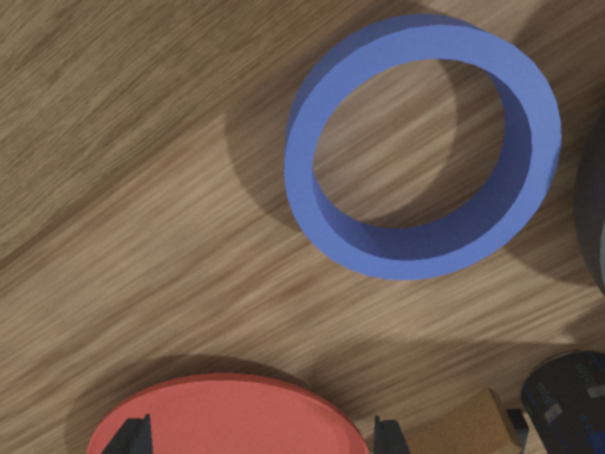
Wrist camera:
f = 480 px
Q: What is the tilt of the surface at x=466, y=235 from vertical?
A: Approximately 0°
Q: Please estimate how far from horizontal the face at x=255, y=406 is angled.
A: Approximately 0°
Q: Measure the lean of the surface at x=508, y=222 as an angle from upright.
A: Approximately 89°
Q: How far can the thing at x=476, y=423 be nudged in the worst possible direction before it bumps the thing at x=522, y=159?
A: Approximately 0.104m
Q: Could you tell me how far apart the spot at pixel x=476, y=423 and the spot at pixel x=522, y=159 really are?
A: Approximately 0.152m
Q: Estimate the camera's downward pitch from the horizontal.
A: Approximately 59°
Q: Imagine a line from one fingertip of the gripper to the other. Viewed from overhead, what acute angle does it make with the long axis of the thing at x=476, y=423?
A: Approximately 50°
